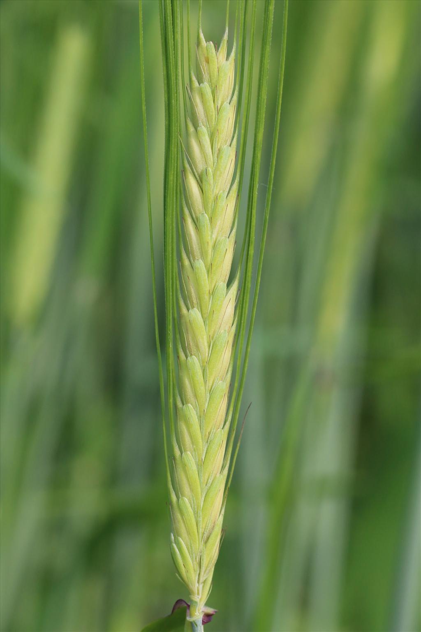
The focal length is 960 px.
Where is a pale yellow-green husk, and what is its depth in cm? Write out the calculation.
Location: (205, 321)
Edge pixels: (192, 618), (200, 29)
Span in the image = sqrt((200 - 192)^2 + (618 - 29)^2) = 589 px
True span: about 9.3 cm
Distance = focal length * true span / span in the image = 960 * 9.3 / 589 = 15.2 cm
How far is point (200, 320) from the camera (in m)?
0.151
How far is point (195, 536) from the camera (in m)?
0.151
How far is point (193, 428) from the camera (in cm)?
15.1
